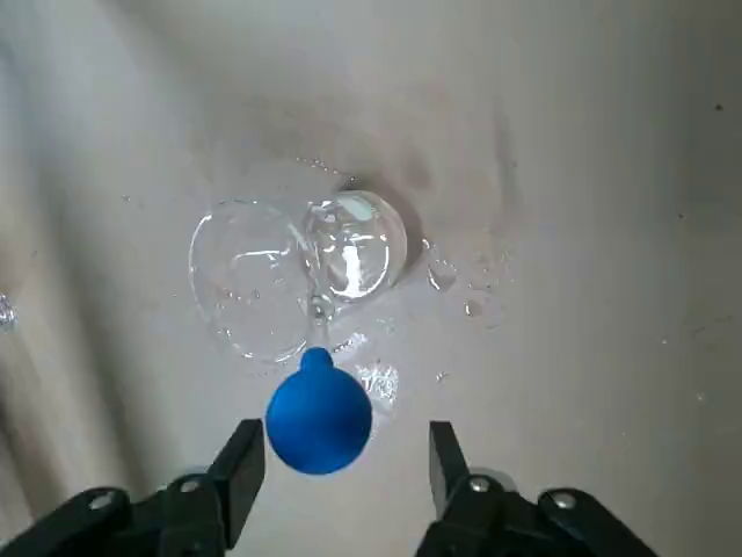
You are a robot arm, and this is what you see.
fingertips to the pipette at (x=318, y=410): 28 millimeters
